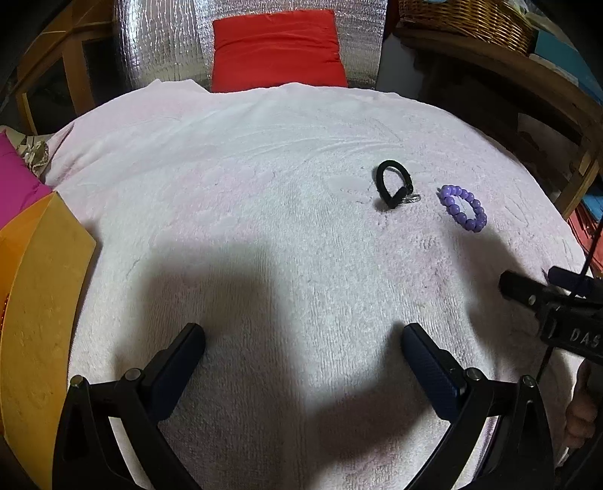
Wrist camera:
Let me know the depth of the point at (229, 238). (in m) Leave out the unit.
0.143
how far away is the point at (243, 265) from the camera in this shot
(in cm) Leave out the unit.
13.1
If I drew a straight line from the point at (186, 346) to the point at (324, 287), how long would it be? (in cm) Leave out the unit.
7.6
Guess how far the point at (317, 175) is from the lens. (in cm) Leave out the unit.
18.1
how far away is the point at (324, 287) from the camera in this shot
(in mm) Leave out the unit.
123
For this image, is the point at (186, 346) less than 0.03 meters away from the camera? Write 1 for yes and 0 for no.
0
